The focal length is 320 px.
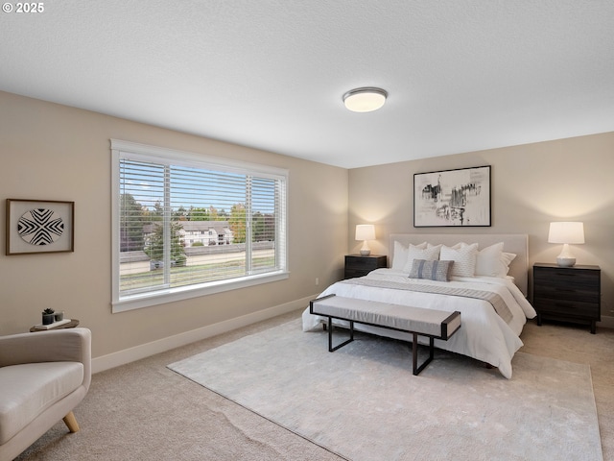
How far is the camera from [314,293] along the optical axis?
5551 millimetres

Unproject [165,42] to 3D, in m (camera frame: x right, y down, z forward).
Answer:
(-0.85, -1.13, 1.96)

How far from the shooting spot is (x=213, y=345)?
3.63 metres

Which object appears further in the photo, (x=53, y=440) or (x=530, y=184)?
(x=530, y=184)

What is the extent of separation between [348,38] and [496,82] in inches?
53.4

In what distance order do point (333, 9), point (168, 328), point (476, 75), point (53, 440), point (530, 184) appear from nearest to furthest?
point (333, 9), point (53, 440), point (476, 75), point (168, 328), point (530, 184)

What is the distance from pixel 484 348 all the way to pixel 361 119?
97.1 inches

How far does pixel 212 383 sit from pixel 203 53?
251 cm

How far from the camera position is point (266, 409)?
2328mm

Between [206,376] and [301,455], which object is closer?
[301,455]

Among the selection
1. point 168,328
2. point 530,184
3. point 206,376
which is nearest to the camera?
point 206,376

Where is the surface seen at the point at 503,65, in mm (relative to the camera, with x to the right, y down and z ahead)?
(1372, -1151, 2268)

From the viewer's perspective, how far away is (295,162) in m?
5.16

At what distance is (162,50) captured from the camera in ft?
6.69

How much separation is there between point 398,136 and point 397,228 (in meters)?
2.02

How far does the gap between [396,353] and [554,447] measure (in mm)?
1505

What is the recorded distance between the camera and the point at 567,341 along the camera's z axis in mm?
3572

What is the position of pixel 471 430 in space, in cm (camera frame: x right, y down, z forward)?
(104, 126, 204)

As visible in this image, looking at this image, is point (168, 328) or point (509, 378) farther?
point (168, 328)

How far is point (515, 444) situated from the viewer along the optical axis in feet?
6.28

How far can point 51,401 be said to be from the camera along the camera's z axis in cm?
185

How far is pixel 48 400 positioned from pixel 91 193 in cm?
185

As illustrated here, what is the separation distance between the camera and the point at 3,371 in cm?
192
